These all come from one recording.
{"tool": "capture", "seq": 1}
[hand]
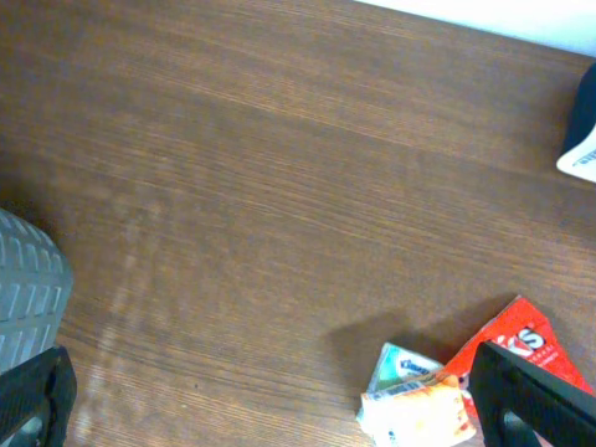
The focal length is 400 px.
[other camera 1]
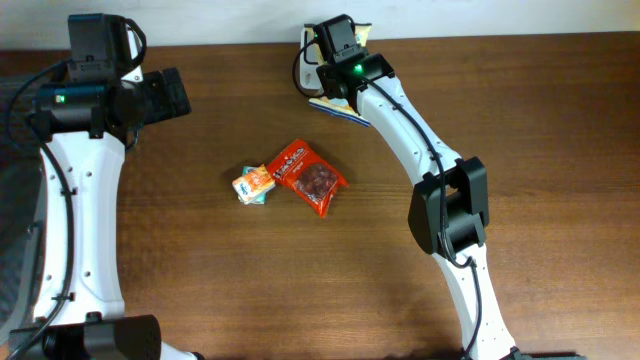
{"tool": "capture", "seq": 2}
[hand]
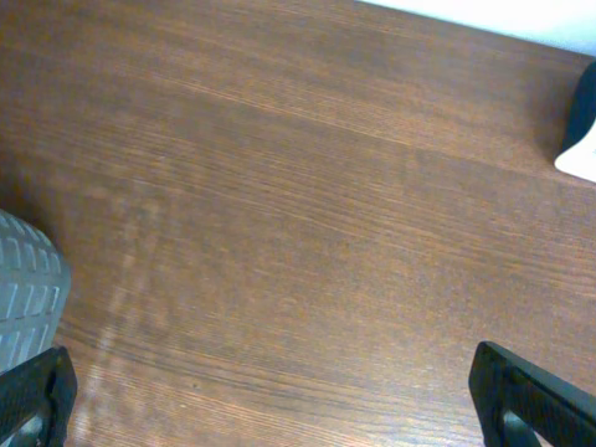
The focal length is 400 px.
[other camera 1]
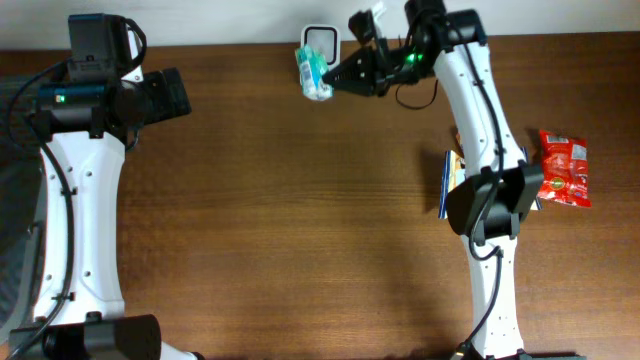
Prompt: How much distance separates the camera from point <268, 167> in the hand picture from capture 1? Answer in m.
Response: around 0.406 m

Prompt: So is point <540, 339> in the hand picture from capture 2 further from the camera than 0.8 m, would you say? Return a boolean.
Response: false

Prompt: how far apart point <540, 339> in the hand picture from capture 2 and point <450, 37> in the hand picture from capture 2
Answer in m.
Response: around 0.321 m

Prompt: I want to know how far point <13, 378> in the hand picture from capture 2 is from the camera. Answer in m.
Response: around 0.075 m

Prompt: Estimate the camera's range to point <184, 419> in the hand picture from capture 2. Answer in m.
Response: around 0.354 m

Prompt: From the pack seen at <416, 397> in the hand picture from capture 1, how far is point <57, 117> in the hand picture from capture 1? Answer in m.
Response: around 0.429 m

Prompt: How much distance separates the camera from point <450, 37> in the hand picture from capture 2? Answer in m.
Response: around 0.443 m

